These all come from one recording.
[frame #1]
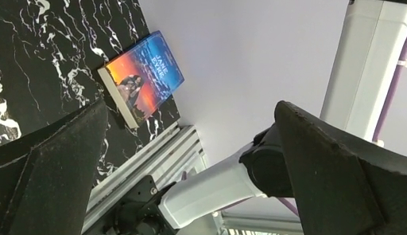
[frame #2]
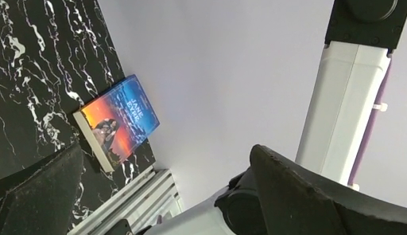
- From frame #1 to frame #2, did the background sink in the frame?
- yes
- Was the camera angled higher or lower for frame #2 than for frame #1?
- higher
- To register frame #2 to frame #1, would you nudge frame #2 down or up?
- up
